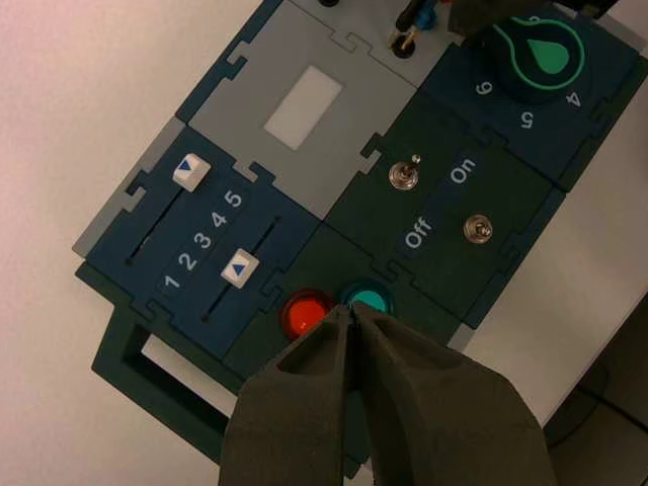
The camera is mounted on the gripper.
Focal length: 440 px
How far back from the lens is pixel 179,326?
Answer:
roughly 248 mm
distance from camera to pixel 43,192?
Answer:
roughly 341 mm
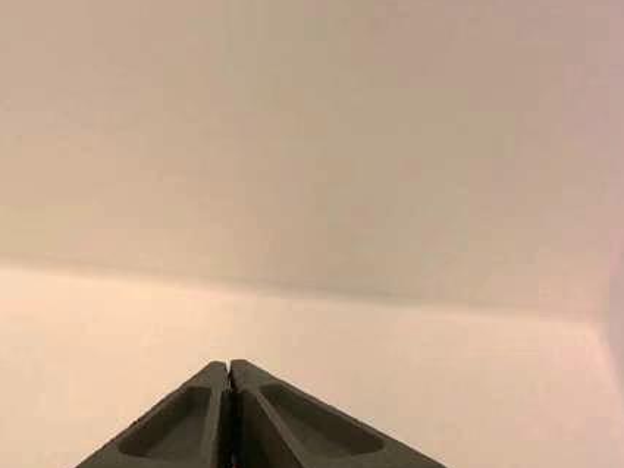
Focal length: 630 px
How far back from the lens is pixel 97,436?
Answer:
roughly 443 mm
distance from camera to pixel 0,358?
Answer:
roughly 491 mm
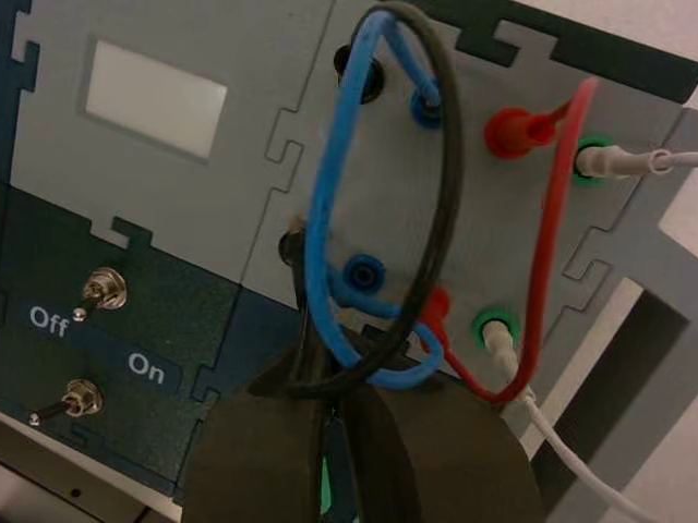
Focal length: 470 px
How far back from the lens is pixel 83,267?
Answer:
roughly 168 mm
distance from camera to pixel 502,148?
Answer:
roughly 134 mm
